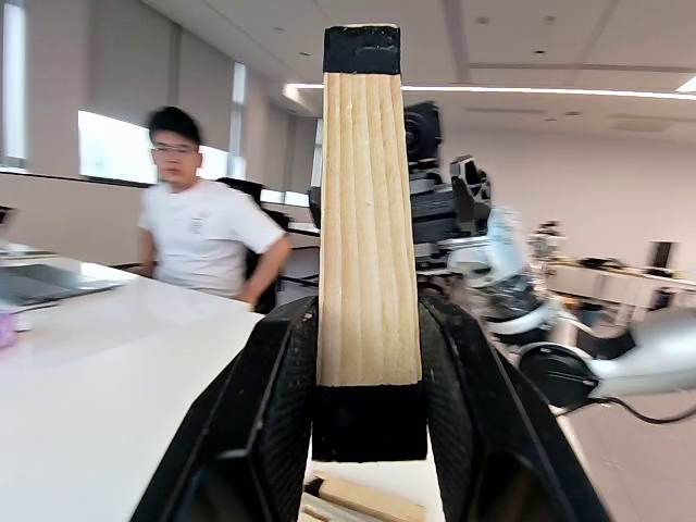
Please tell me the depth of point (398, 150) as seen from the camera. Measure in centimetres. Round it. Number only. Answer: 10
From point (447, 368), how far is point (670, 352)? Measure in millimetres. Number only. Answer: 338
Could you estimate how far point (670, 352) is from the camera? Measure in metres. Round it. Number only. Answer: 0.28
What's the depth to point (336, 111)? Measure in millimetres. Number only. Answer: 108
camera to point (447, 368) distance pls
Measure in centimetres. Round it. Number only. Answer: 6
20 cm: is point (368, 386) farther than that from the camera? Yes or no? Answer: No
